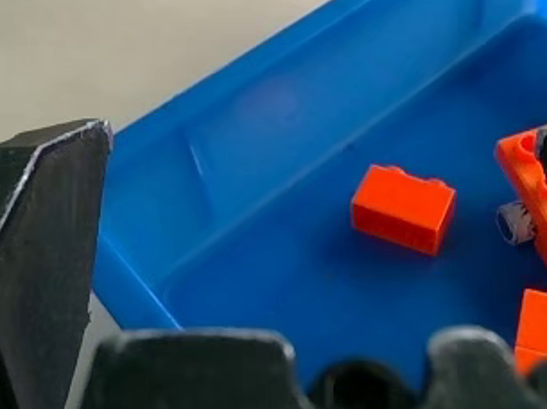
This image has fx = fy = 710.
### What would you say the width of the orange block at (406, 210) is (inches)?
1.2 inches.

